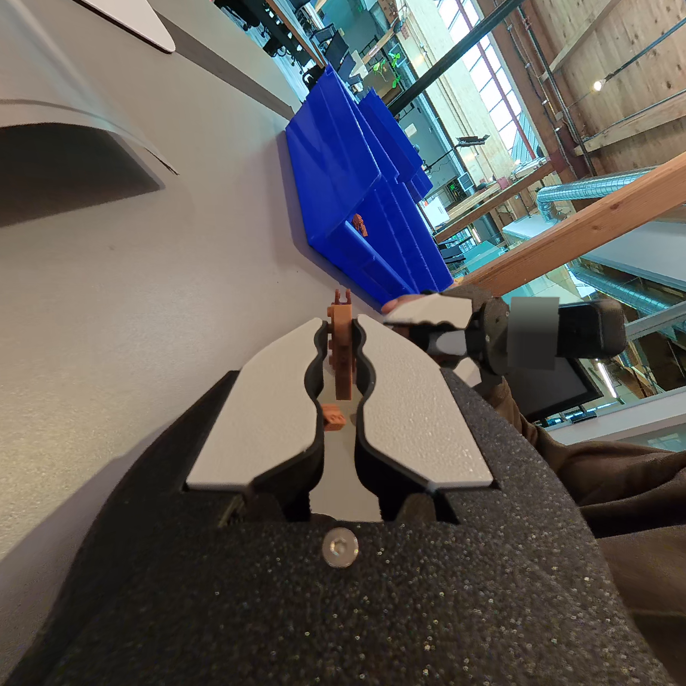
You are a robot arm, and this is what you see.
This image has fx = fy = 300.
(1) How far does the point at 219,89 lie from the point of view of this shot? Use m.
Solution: Roughly 0.329 m from the viewpoint.
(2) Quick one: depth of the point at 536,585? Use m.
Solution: About 0.046 m from the camera.
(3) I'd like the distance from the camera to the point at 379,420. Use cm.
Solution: Somewhere near 7.8 cm.
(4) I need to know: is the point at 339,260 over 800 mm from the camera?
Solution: no
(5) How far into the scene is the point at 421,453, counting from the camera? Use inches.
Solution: 2.7 in or so.
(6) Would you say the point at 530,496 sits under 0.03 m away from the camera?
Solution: no
